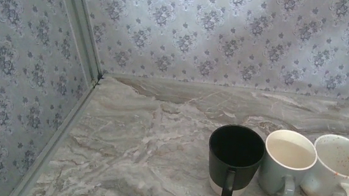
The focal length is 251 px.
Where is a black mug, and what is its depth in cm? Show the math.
Position in the image: (235, 155)
Edge pixels: (237, 125), (237, 195)
Size in the image = 195 − 125 = 70 px
Physical size ≈ 11.9 cm
Depth = focal length × physical size ÷ size in the image = 251 × 11.9 ÷ 70 = 42.7 cm
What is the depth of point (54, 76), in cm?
55.1
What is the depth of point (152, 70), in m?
0.70
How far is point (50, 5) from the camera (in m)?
0.51
